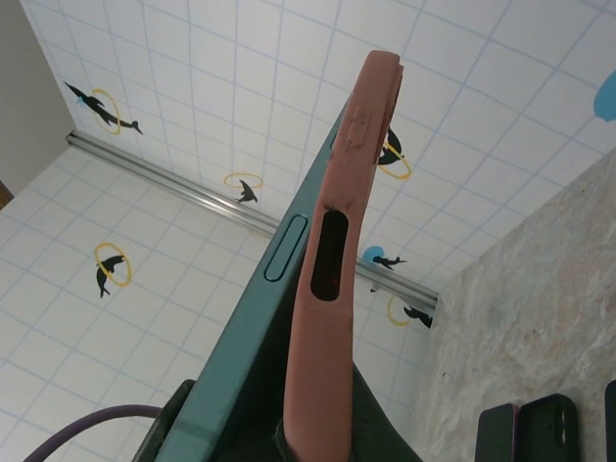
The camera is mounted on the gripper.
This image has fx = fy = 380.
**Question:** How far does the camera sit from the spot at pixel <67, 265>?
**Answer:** Its depth is about 786 millimeters.

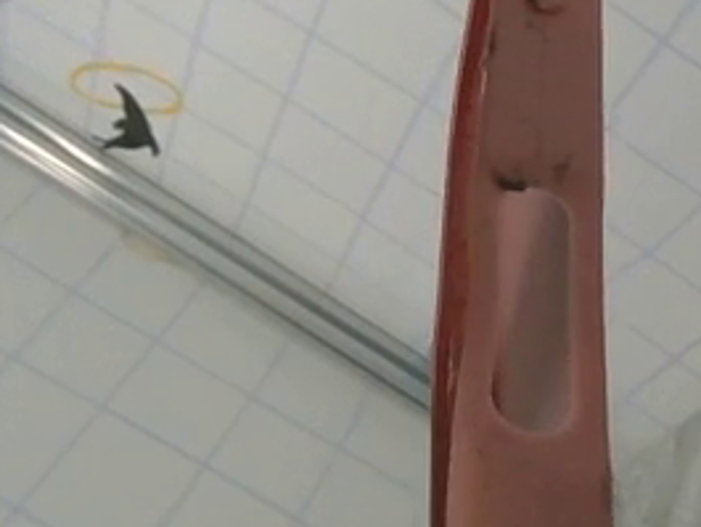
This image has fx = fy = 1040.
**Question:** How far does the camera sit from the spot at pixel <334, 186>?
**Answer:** Its depth is about 779 millimeters.

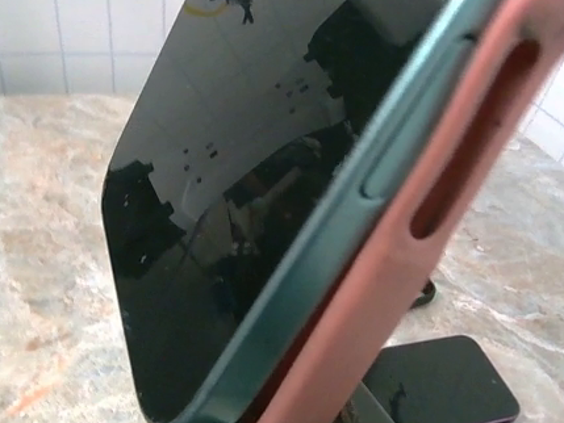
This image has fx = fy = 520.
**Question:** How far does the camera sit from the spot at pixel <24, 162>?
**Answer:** Its depth is about 517 millimeters.

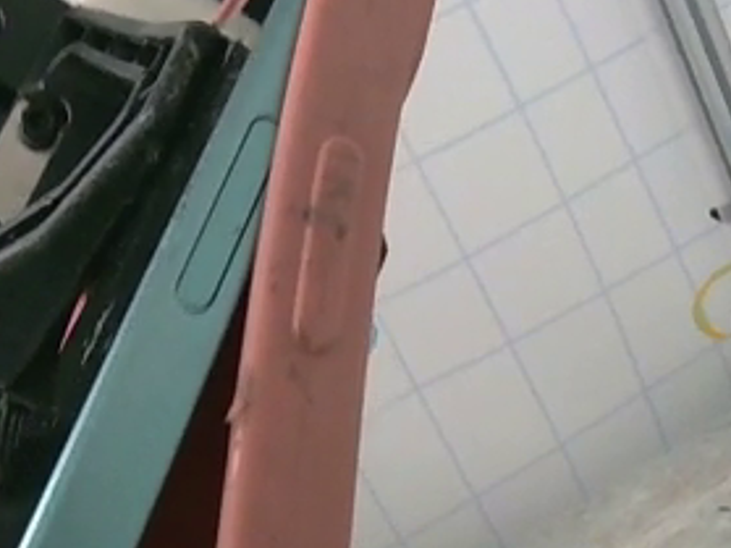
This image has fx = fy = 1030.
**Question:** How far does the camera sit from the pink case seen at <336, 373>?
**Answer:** Its depth is about 80 millimeters.

